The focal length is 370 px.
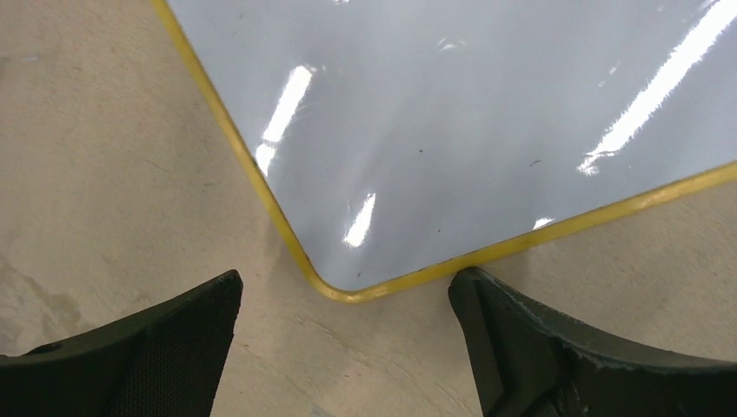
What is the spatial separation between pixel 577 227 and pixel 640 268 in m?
0.028

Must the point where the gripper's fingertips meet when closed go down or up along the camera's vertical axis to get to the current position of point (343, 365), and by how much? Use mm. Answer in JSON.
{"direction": "down", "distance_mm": 49}

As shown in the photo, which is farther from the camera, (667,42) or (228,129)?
(228,129)

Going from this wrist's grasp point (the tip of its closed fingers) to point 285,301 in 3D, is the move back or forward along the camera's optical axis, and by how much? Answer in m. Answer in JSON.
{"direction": "forward", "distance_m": 0.024}

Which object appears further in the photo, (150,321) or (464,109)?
(464,109)

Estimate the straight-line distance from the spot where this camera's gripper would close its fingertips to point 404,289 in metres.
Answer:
0.024

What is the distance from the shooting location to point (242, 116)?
14.5 cm

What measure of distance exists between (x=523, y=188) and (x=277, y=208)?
0.319ft

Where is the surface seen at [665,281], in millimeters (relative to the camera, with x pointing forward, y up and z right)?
(135, -25, 106)

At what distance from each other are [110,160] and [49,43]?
0.051 m

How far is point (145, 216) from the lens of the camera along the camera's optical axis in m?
0.172

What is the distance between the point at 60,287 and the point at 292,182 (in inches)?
6.08

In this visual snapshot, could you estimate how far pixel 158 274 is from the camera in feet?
0.599

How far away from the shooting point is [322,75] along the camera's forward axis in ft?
0.438

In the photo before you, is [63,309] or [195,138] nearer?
[195,138]

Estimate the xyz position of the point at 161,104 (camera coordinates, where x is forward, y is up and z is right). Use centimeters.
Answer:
(15.2, 4.4, -8.7)

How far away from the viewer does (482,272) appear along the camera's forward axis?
0.441ft

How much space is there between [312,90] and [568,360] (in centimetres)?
11.5

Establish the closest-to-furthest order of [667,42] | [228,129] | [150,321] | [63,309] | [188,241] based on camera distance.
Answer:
[150,321], [667,42], [228,129], [188,241], [63,309]

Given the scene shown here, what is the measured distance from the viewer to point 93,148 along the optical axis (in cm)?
16.6

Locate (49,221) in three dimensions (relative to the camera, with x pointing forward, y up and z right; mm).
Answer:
(185, -5, -163)

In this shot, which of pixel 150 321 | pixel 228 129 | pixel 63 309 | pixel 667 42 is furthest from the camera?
pixel 63 309

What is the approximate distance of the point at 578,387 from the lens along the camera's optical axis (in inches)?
2.59

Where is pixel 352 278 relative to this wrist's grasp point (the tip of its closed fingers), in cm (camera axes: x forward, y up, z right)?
(1.2, -0.4, -0.1)

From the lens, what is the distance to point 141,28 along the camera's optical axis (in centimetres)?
14.3

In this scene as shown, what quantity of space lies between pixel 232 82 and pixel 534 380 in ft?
0.453

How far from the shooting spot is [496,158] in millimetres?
132
